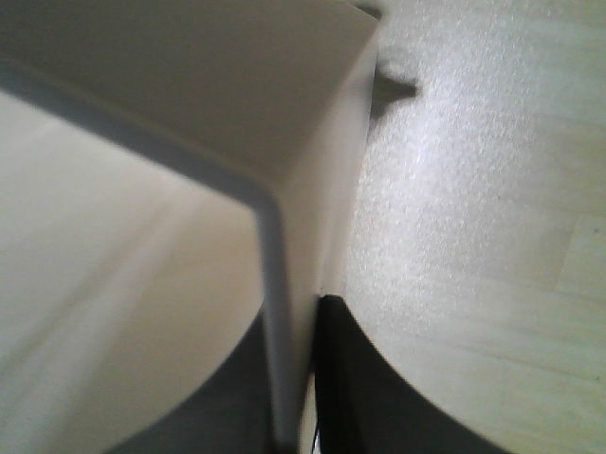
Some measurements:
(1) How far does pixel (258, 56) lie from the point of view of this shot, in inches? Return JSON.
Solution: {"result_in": 2.9}
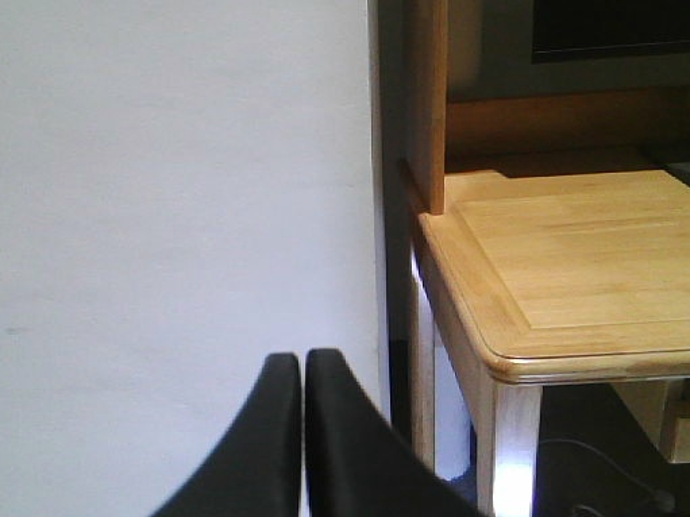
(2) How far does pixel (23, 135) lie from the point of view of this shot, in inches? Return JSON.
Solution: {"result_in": 27.9}
